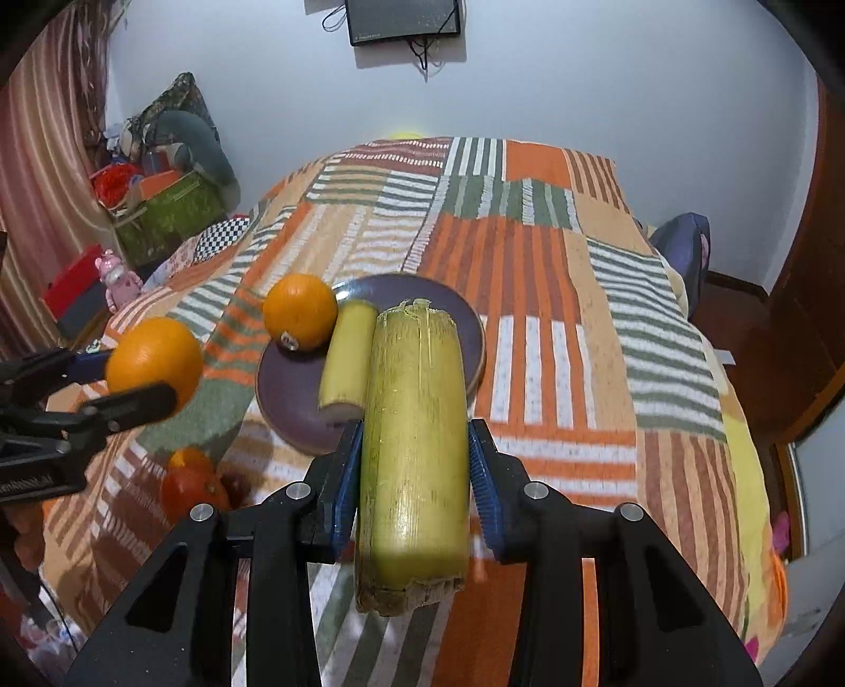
- For my lab report, what is the width of the yellow-green stalk? Tell me briefly.
- Probably around 3.4 cm.
